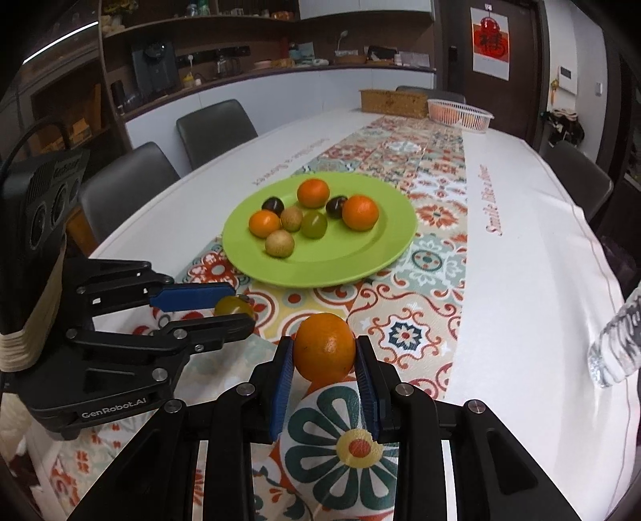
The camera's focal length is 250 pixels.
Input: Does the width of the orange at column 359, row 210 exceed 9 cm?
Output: no
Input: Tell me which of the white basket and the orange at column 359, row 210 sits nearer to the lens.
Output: the orange
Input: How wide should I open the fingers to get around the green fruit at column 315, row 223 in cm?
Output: 2.6 cm
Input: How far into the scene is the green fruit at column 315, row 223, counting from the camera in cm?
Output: 25.1 cm
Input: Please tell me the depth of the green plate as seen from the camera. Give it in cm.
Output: 23.9 cm
